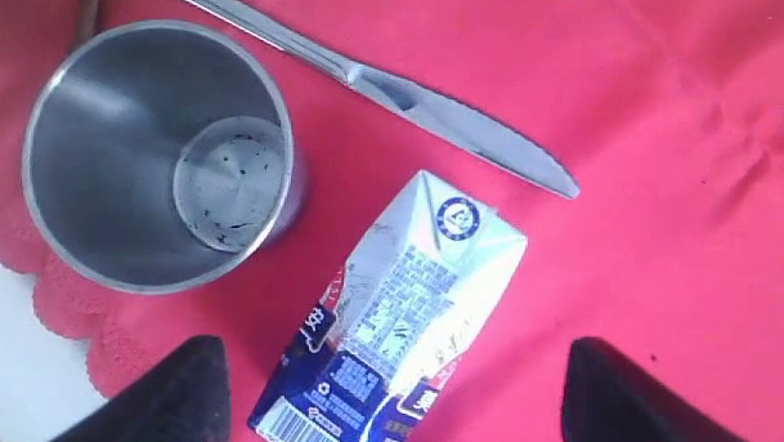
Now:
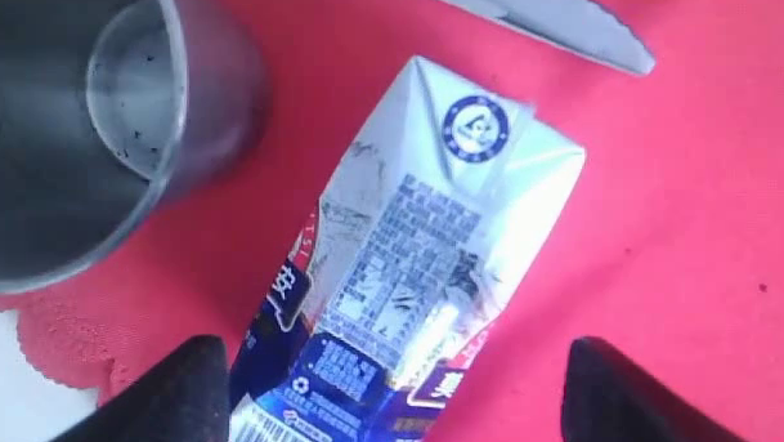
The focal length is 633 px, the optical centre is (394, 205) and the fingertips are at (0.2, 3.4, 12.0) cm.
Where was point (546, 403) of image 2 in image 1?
[494, 439]
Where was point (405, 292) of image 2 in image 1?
[403, 325]
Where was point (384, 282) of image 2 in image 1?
[389, 317]
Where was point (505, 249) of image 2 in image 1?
[472, 301]
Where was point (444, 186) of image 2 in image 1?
[435, 254]
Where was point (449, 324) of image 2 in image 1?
[432, 350]
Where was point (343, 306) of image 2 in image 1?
[359, 332]
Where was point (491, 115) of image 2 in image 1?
[468, 210]
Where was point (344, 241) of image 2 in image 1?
[363, 289]
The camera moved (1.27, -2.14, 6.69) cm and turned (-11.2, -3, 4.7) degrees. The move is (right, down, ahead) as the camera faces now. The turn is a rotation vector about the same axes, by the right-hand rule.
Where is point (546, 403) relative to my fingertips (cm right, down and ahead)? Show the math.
In image 1: (494, 439)
Lens distortion: small
Without the rotation = (494, 439) rotated by (11.2, 3, -4.7) degrees = (536, 298)
Disparity in y = 298 - 403 = -105 px
Pixels from centre = 298 - 205 = 93 px
Depth = (focal length * move down - pixels from centre * move ahead) / disparity = (633 * (-2.14) - 93 * 6.69) / (-105) = (-1354.62 - 622.17) / (-105) = -1976.79 / (-105) = 18.8 cm
Right of the camera = (x - centre x) * depth / focal length = (546 - 394) * 18.8 / 633 = 4.5 cm
Down from the camera = (y - centre y) * depth / focal length = (403 - 205) * 18.8 / 633 = 5.9 cm
Offset = (right, down, depth) - fingertips = (4.5, 5.9, 18.8) - (0.2, 3.4, 12.0) = (4.3, 2.5, 6.8) cm
If I closed now, would that point be between the fingertips? no
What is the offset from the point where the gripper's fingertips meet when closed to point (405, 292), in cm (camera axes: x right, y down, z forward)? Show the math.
In image 1: (403, 325)
Lens distortion: small
Without the rotation = (403, 325) rotated by (11.2, 3, -4.7) degrees = (440, 198)
Disparity in y = 198 - 292 = -94 px
Pixels from centre = 198 - 205 = -7 px
Depth = (focal length * move down - pixels from centre * move ahead) / disparity = (633 * (-2.14) - (-7) * 6.69) / (-94) = (-1354.62 - (-46.83)) / (-94) = -1307.79 / (-94) = 13.9 cm
Right of the camera = (x - centre x) * depth / focal length = (405 - 394) * 13.9 / 633 = 0.2 cm
Down from the camera = (y - centre y) * depth / focal length = (292 - 205) * 13.9 / 633 = 1.9 cm
Offset = (right, down, depth) - fingertips = (0.2, 1.9, 13.9) - (0.2, 3.4, 12.0) = (0.0, -1.5, 1.9) cm
If I closed now, would that point be between the fingertips? no
